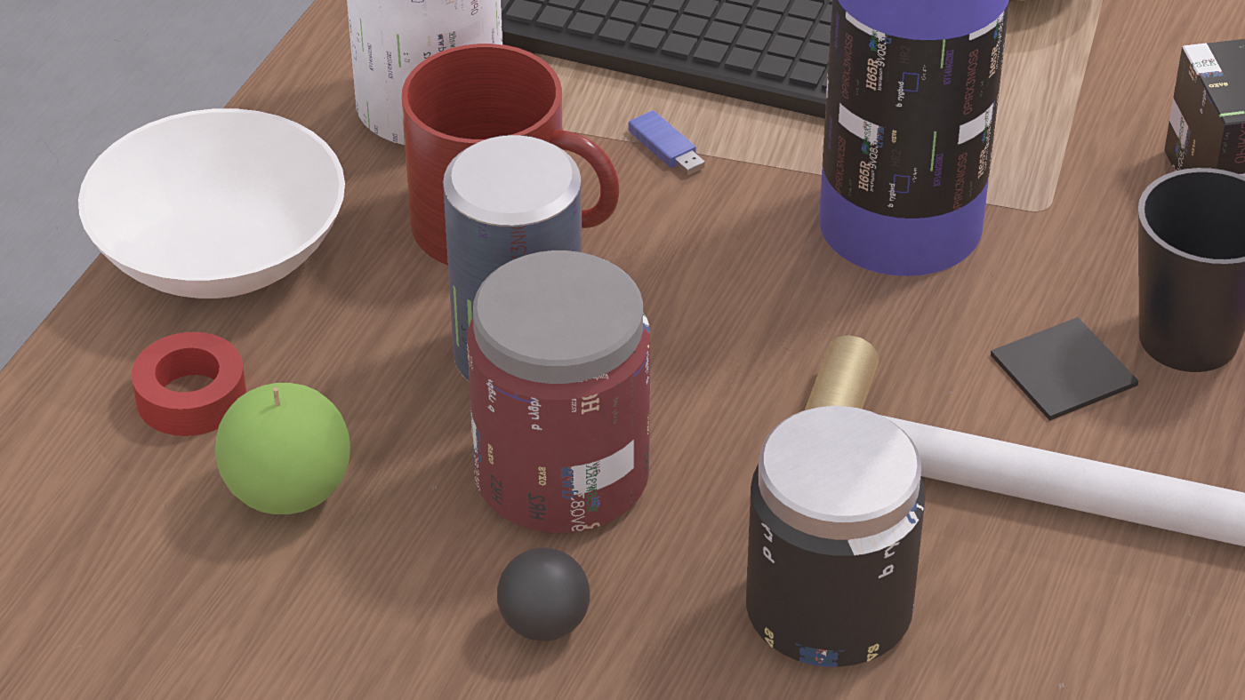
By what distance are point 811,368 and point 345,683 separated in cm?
30.3

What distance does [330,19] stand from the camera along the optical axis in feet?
5.352

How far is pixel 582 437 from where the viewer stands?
1.286 metres

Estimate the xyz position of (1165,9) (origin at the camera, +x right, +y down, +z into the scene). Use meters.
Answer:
(0.318, -0.200, 1.638)

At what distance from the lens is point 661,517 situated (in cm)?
134.4

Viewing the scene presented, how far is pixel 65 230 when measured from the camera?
2.675 m

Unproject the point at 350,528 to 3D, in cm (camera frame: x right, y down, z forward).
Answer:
(-13.0, 8.5, 133.9)

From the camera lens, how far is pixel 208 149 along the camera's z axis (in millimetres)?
1507

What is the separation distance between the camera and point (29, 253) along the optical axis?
265.1 cm

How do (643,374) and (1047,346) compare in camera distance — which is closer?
(643,374)

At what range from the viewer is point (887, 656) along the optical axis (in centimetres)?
128.1

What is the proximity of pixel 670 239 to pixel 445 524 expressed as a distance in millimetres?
235

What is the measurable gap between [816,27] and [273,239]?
34.1 cm

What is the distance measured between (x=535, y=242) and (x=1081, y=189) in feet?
1.146

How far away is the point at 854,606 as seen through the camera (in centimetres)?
124.1

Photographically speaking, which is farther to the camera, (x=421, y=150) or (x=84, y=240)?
(x=84, y=240)

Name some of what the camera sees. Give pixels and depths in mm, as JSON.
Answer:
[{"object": "ball", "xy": [543, 594], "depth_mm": 1258}]

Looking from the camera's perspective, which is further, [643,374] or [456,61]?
[456,61]
